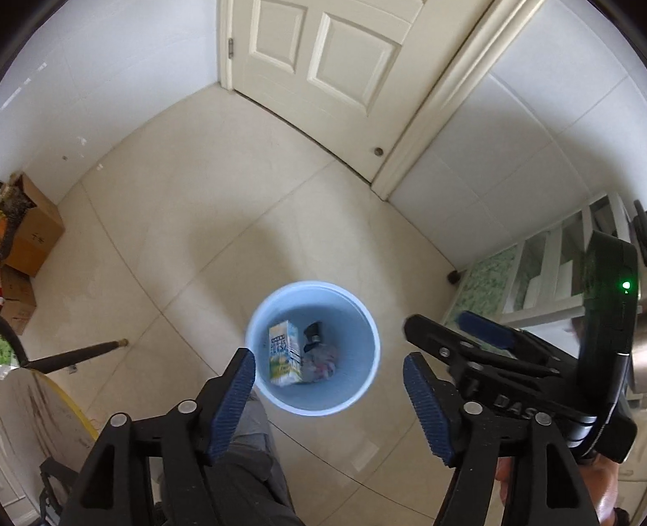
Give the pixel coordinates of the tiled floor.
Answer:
[210,229]

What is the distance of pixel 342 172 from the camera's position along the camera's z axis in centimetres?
78.7

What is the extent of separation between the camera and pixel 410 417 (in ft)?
2.016

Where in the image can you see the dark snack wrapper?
(313, 332)

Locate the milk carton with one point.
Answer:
(285,358)

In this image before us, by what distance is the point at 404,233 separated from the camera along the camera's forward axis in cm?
77.6

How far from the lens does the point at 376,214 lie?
770 millimetres

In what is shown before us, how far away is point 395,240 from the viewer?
2.492 ft

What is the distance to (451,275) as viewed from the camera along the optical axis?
0.774m

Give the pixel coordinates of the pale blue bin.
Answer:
(369, 326)
